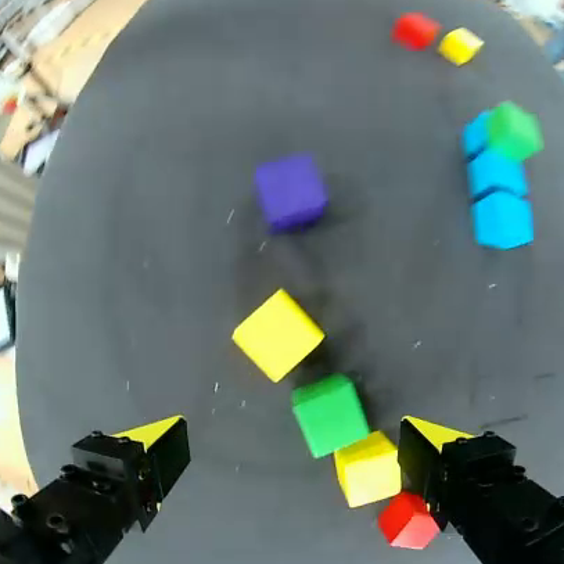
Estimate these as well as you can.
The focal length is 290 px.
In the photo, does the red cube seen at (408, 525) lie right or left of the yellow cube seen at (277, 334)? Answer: right
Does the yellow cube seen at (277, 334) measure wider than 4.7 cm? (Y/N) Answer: N
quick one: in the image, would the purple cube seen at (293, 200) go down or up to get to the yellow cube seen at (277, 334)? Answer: down
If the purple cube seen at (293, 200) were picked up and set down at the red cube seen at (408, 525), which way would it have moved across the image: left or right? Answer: right
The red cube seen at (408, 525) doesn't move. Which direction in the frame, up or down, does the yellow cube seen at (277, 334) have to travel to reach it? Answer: down
